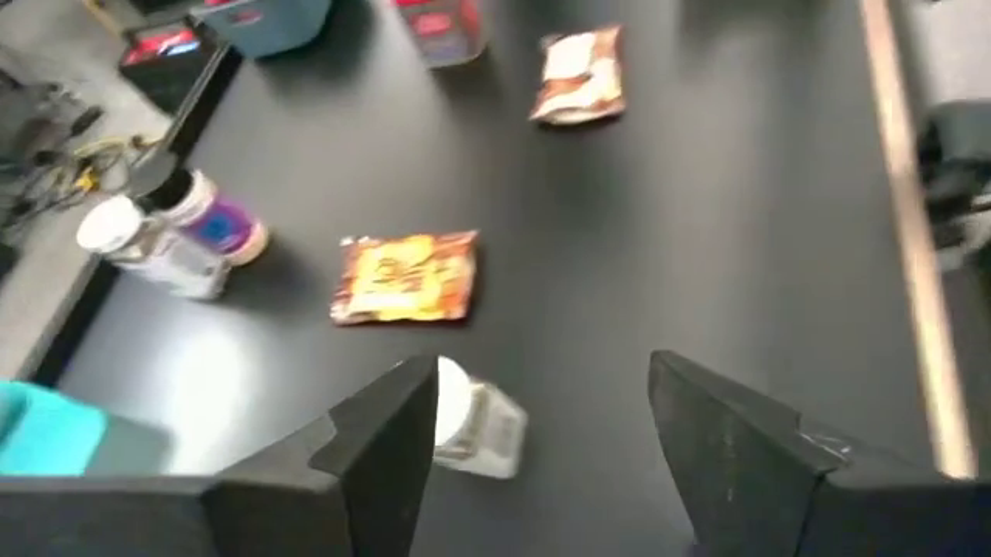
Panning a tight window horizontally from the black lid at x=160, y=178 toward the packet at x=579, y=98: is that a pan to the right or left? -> Right.
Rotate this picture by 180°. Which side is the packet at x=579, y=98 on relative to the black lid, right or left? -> Left.
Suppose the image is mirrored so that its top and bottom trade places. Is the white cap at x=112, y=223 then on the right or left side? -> Left.
